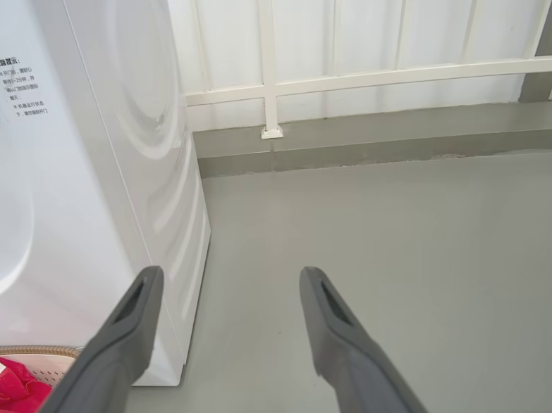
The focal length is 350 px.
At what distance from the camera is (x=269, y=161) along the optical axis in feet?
4.080

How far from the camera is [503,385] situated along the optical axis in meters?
0.541

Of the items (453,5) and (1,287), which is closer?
(1,287)

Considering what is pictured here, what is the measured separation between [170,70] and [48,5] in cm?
37.6

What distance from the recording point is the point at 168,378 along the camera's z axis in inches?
20.05

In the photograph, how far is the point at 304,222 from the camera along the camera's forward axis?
979 millimetres

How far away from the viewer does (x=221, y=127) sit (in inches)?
56.11

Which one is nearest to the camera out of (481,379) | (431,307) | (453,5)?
(481,379)

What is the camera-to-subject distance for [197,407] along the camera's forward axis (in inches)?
20.26

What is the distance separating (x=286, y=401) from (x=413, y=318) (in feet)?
0.963

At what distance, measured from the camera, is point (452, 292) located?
2.371 feet

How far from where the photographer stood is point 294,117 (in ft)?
4.797

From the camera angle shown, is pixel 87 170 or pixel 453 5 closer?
pixel 87 170

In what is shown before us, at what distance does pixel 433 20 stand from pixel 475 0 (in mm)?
127

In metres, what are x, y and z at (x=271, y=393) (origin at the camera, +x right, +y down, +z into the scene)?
(-0.006, 0.305, 0.537)

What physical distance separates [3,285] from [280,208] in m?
0.766

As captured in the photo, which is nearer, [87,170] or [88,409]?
[88,409]

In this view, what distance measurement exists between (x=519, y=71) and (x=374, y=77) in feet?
1.591

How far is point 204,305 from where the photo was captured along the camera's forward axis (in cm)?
71.6

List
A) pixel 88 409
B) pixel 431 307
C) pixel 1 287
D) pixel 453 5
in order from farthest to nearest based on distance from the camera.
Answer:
pixel 453 5 > pixel 431 307 > pixel 1 287 > pixel 88 409

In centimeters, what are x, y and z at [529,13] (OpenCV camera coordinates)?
(80.8, -61.8, 127.9)

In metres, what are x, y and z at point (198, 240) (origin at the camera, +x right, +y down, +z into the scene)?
(-0.176, 0.078, 0.772)

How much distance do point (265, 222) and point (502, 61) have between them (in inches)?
39.01
